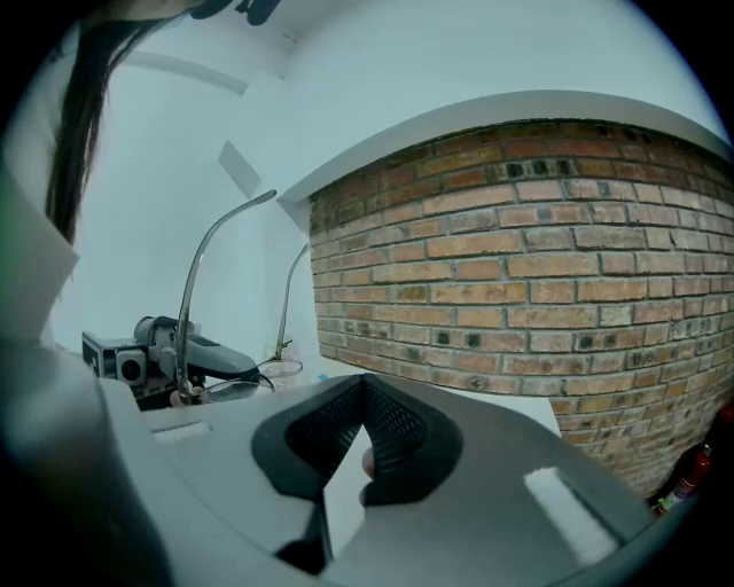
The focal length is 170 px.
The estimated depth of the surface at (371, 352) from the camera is 57 centimeters.
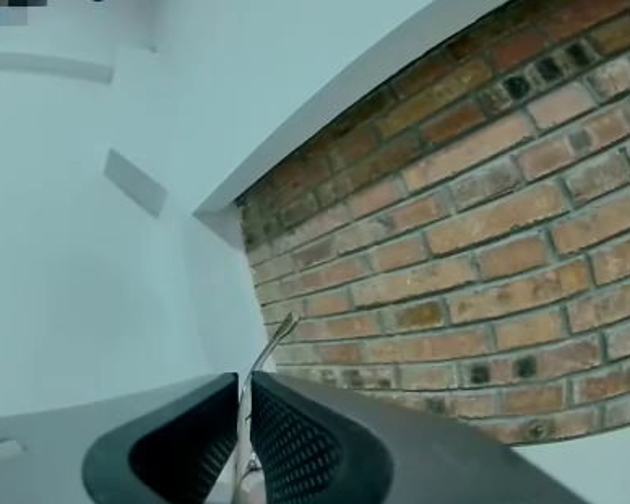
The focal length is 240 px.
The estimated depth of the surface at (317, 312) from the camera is 58 centimeters.
